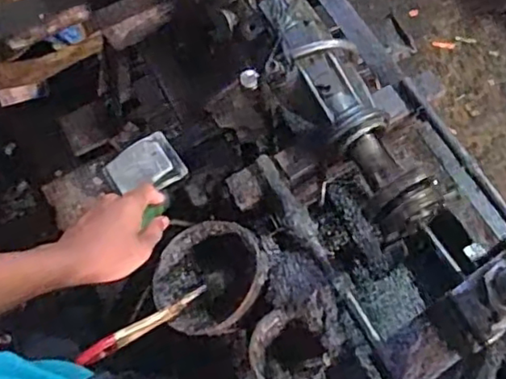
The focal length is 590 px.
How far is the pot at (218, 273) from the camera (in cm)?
66.8
